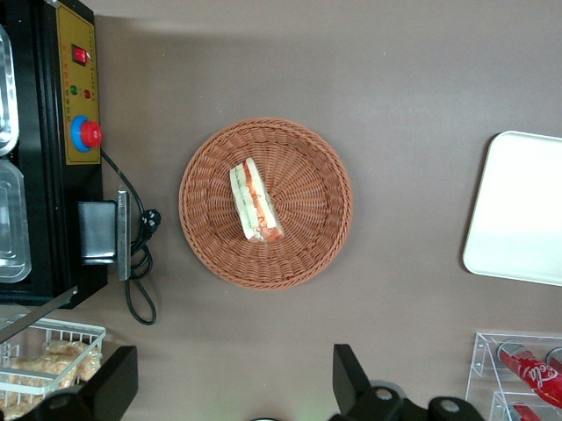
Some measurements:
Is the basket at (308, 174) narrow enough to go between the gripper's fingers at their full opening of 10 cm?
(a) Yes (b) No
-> b
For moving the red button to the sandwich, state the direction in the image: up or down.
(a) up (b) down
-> b
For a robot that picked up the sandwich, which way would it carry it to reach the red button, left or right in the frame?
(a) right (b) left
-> b
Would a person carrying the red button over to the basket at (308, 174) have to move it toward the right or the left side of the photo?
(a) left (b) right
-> b
